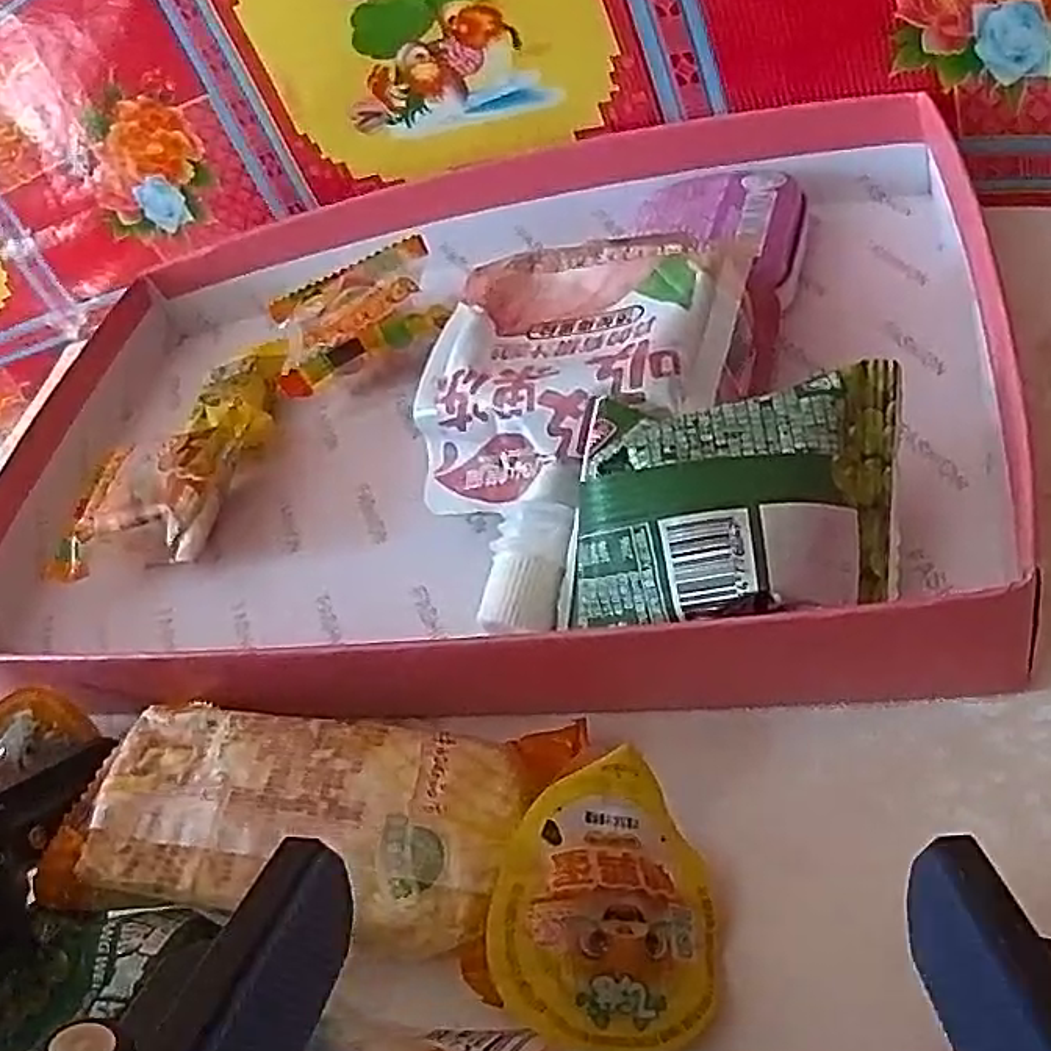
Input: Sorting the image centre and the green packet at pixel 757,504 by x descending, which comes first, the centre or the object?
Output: the object
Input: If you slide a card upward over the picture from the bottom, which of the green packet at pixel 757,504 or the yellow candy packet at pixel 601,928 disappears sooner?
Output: the yellow candy packet
